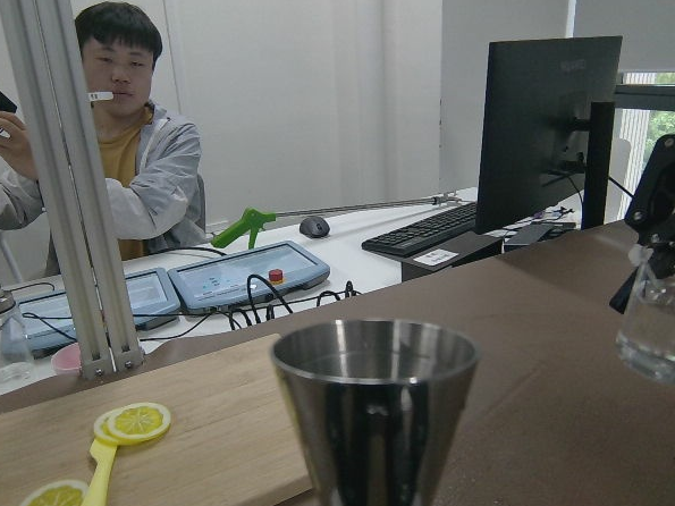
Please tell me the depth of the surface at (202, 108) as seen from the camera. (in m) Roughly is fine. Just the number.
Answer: 2.51
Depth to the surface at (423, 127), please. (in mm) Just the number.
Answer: 2425
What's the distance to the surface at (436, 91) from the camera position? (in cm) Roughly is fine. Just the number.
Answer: 232
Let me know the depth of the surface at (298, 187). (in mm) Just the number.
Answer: 2877
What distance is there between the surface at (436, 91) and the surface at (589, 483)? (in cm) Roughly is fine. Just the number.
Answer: 210
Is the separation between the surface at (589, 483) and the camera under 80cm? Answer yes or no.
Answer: Yes
